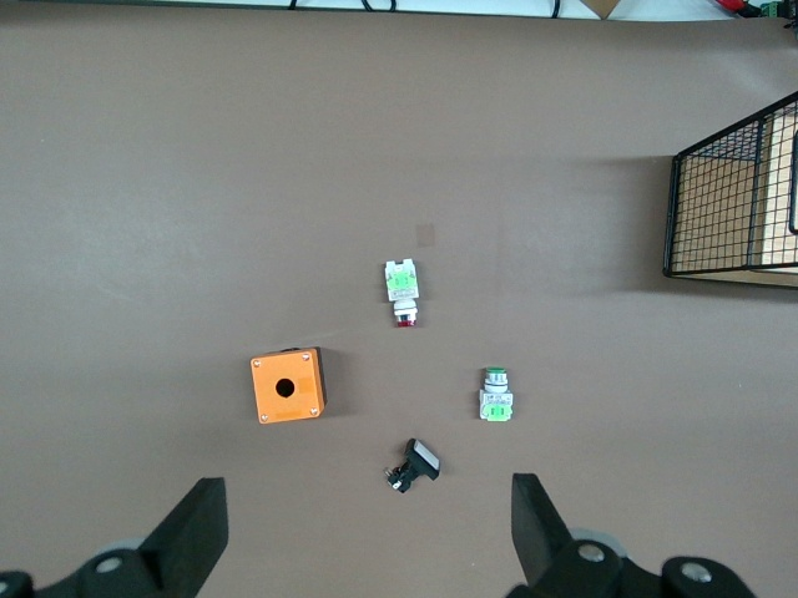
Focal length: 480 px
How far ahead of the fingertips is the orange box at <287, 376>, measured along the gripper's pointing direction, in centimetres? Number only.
38.8
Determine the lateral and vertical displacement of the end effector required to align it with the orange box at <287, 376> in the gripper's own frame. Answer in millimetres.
left 123, down 56
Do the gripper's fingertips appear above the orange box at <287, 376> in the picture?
no
